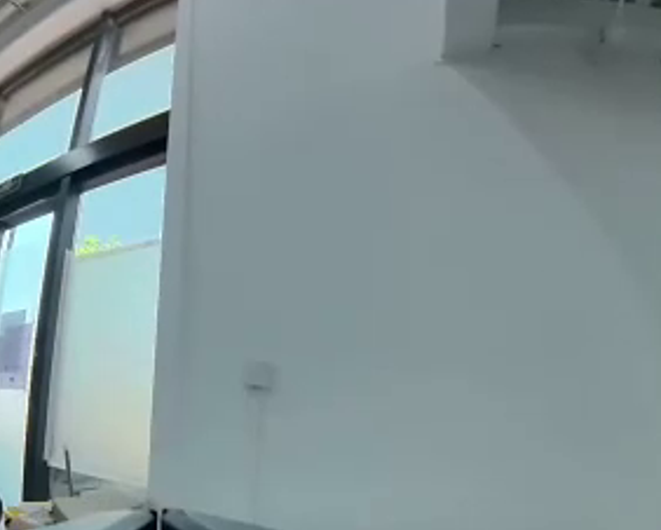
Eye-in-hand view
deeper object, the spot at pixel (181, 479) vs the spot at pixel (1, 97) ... the spot at pixel (1, 97)
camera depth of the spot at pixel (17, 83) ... 274.0 cm
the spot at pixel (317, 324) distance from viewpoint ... 108.0 cm
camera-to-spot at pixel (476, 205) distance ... 116.2 cm
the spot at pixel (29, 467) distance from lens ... 116.7 cm
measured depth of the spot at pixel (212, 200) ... 129.0 cm
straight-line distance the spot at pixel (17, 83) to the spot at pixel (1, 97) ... 27.1 cm
